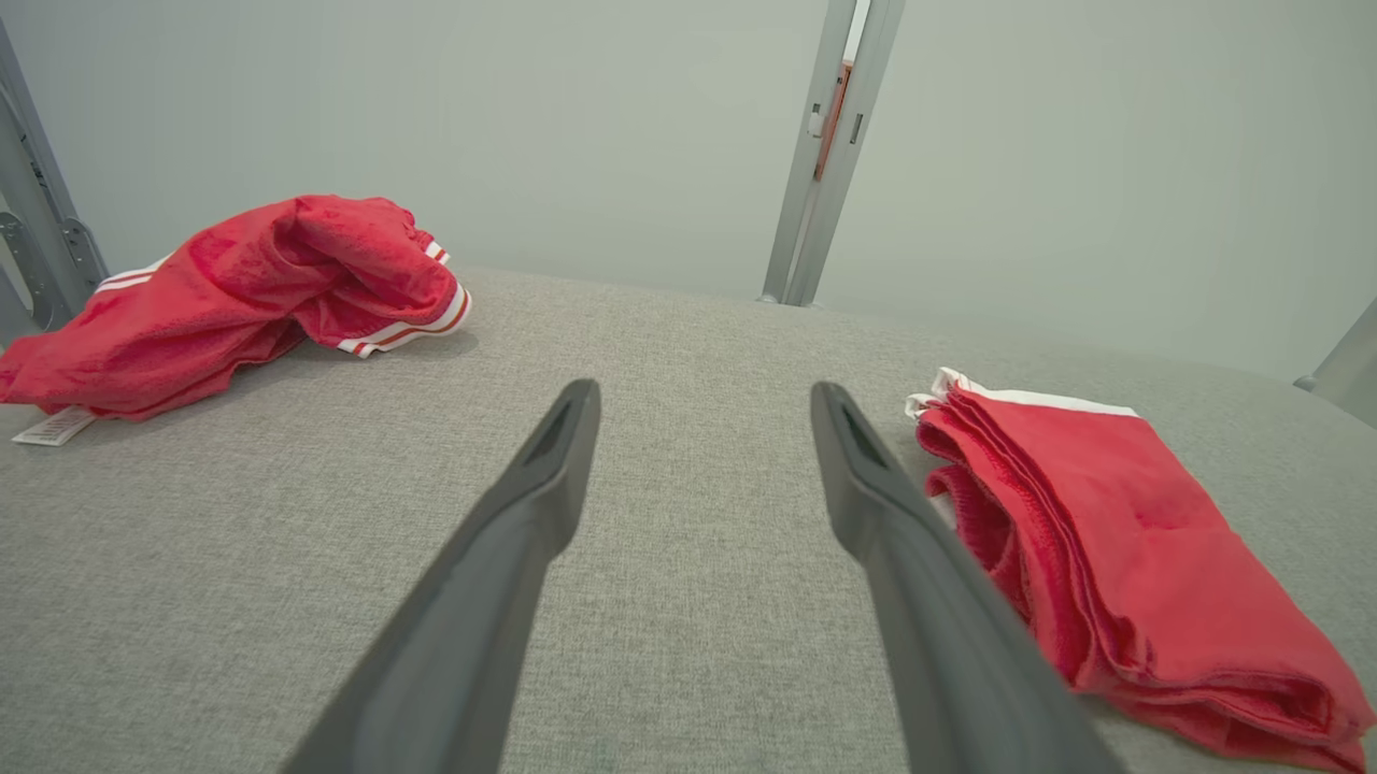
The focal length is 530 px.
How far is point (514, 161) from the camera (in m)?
0.670
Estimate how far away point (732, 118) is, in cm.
65.0
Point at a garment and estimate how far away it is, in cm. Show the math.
Pixel: (317, 267)
Edge pixels: (202, 231), (239, 365)
Size in pixels = √((239 − 202)² + (365 − 231)²) = 139 px
Actual size ≈ 6.9 cm
Distance = focal length × actual size ÷ size in pixels = 530 × 6.9 ÷ 139 = 26.3 cm
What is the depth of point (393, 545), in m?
0.206
